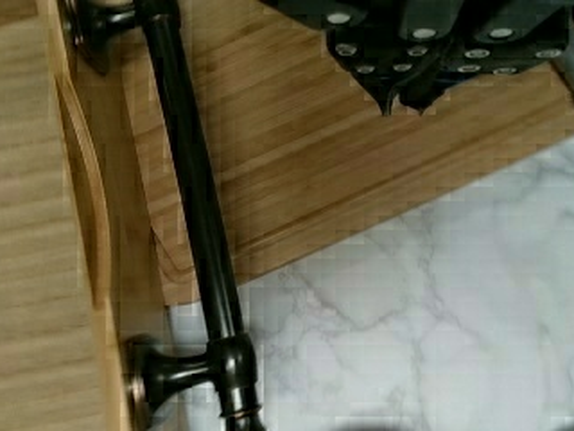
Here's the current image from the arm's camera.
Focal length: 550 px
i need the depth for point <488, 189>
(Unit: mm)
390 mm

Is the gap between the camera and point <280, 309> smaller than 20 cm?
no

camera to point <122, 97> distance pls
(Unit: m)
0.397 m

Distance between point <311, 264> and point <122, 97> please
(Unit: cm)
18.0 cm

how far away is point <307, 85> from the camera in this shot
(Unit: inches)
15.6 in

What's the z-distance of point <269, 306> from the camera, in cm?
39.6 cm

